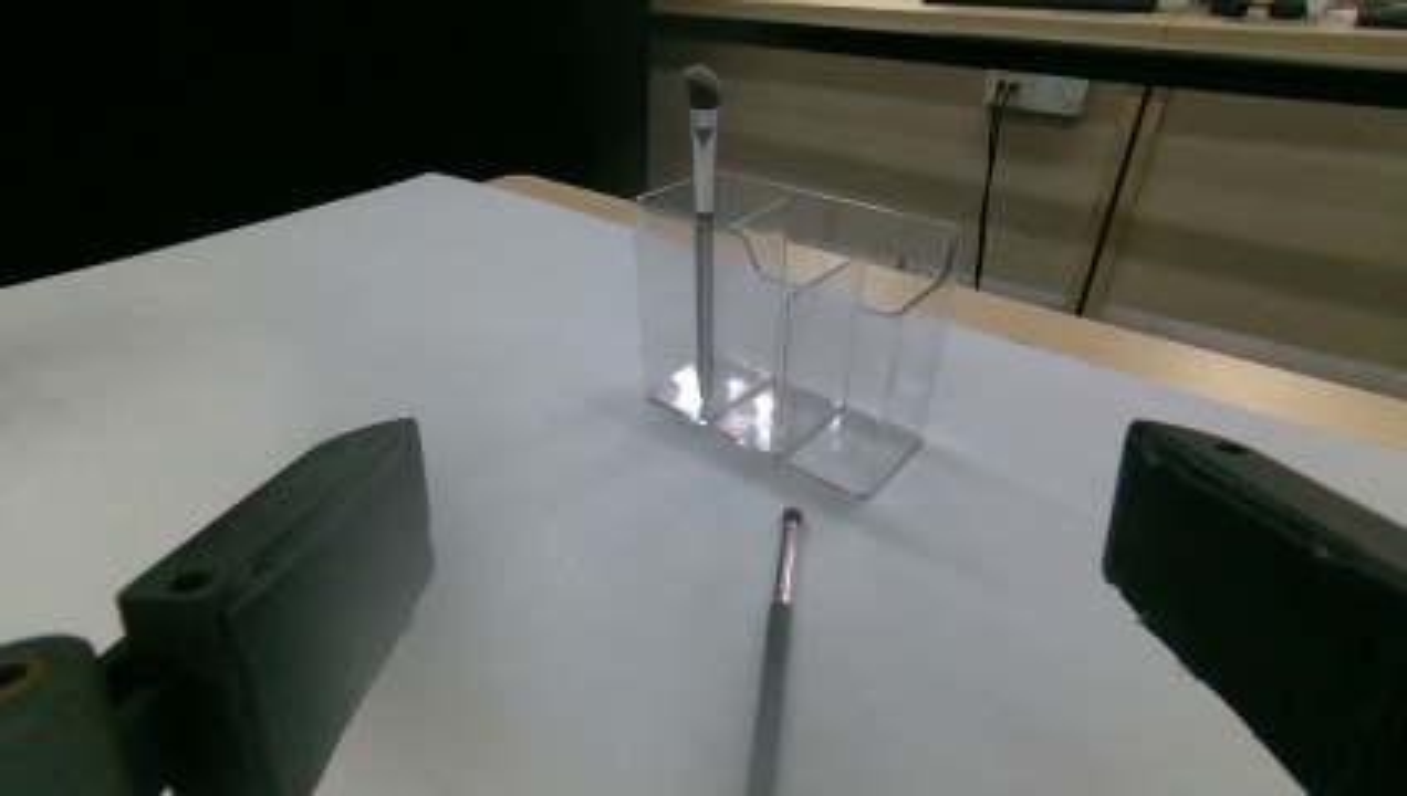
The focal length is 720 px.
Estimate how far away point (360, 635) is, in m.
0.07
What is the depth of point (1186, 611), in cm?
7.9
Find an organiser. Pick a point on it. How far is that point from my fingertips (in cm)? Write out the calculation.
Where the fingertips would meet: pixel (759, 438), depth ~ 11.2 cm
Organiser: pixel (744, 363), depth ~ 30.3 cm
Ahead = object depth - fingertip depth = 30.3 - 11.2 = 19.1 cm
Right of the fingertips ~ 0.9 cm
Down from the fingertips ~ -2.0 cm
Straight-line distance = sqrt(ahead**2 + right**2 + down**2) = sqrt(19.1**2 + 0.9**2 + (-2.0)**2) = 19.2 cm
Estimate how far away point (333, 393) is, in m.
0.36
